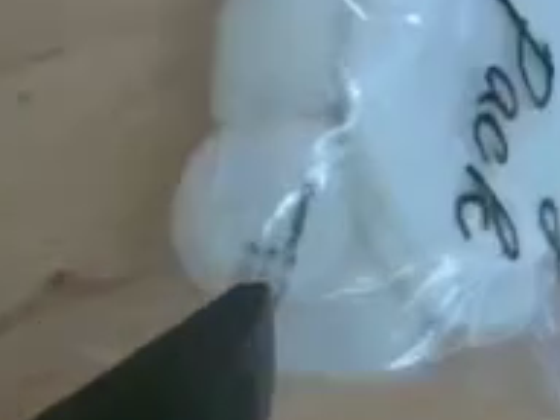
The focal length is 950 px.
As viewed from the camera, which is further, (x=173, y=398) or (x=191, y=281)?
(x=191, y=281)

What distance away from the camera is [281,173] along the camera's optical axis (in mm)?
119

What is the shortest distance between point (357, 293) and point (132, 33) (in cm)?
4.6

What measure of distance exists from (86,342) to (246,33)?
5.0 cm

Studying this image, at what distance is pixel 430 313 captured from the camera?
13.0cm

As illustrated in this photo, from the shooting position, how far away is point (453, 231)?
129mm

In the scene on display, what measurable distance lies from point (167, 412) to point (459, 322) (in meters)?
0.069

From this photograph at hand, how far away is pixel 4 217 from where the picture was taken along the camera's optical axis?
0.420 feet

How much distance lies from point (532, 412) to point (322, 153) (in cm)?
9.8

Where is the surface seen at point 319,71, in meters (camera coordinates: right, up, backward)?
(0.005, 0.018, -0.120)

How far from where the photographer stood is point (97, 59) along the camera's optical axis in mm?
128

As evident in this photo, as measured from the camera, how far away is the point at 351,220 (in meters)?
0.123

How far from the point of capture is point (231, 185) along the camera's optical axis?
0.395 ft

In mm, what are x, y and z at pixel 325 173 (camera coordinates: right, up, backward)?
(6, 5, -120)

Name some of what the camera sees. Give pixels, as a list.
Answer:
- clear sachet (436, 150)

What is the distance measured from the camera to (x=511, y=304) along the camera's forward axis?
140 mm
